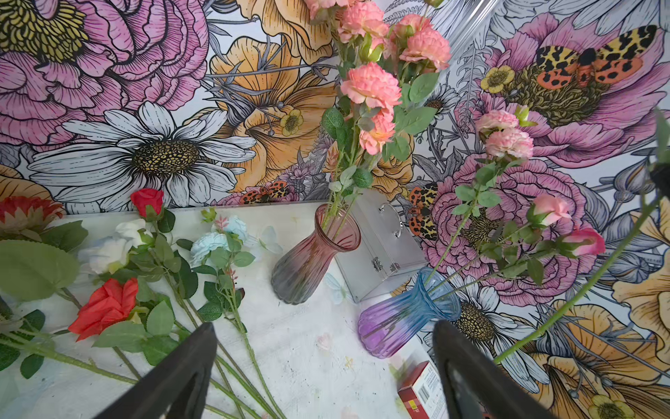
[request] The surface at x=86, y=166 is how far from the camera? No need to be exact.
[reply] ~38 cm
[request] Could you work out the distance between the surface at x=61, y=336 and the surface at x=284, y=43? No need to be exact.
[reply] ~52 cm
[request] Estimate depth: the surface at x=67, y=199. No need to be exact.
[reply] ~40 cm
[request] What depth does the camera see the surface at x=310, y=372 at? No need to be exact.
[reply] ~46 cm
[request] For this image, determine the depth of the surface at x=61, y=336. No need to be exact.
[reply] ~32 cm
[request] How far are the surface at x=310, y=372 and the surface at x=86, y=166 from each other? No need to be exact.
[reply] ~52 cm
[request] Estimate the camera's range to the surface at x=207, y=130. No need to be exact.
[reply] ~45 cm
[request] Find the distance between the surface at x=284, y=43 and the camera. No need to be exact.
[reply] ~41 cm
